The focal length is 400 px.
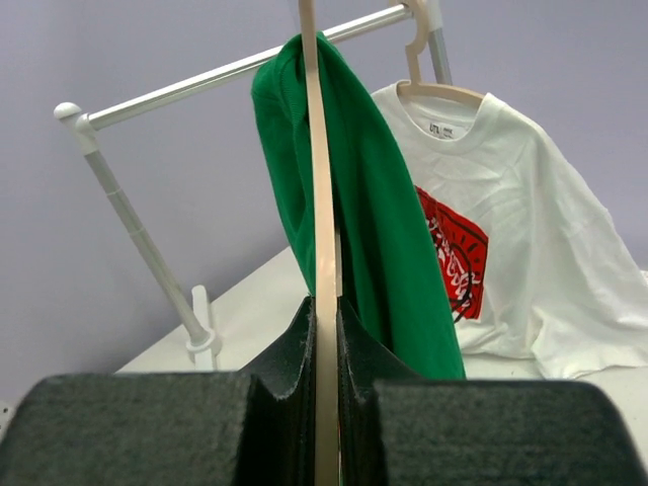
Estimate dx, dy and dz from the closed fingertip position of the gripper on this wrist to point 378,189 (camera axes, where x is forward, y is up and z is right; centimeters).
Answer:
(5.2, 4.8, 2.5)

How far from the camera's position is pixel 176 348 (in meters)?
0.75

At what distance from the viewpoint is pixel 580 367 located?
18.38 inches

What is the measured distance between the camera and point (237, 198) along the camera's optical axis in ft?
2.90

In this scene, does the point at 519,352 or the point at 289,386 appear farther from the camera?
the point at 519,352

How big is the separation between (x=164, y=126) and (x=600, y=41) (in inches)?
27.66

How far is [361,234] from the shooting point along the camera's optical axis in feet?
0.68

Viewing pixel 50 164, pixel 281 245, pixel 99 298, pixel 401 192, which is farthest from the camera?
pixel 281 245

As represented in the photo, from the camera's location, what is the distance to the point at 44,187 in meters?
0.65

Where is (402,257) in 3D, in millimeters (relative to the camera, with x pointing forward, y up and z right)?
(202, -4, 36)

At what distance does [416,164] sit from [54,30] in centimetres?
60.2

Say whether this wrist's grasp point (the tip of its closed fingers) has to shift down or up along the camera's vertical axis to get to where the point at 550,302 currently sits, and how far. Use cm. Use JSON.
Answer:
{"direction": "down", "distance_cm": 4.7}

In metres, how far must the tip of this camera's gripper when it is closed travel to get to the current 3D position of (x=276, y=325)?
0.59

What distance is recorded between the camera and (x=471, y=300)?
0.56 meters

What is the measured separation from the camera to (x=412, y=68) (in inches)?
20.88

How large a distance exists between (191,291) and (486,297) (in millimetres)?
616

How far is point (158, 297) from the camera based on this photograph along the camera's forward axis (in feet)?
2.69

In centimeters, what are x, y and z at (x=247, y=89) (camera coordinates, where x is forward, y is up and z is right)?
(83.8, 33.7, -17.8)

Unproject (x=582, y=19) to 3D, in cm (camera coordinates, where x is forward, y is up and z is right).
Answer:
(49.0, 28.6, 31.2)

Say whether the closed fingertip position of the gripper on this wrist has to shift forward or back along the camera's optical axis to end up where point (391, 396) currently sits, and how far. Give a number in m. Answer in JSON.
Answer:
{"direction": "back", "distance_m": 0.115}

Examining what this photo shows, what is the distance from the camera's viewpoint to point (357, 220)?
205mm

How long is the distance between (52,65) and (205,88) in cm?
31.8

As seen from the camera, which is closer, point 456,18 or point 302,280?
point 456,18

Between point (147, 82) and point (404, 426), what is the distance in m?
0.82

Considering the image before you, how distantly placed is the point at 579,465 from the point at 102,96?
32.06 inches

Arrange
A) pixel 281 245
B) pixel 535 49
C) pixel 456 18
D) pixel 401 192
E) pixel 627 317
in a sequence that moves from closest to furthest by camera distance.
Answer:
1. pixel 401 192
2. pixel 627 317
3. pixel 535 49
4. pixel 456 18
5. pixel 281 245
